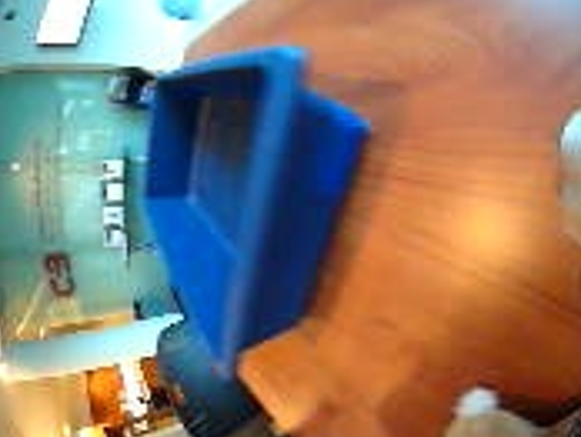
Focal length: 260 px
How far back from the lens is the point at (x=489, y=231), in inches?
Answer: ~4.8 in
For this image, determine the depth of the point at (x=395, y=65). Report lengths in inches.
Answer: ~6.3 in
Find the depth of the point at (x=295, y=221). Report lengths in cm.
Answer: ~17.7 cm
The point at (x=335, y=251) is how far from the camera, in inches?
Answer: ~8.5 in
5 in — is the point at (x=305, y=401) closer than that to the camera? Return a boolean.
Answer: False
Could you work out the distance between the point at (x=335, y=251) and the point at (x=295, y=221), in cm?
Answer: ~6.0 cm
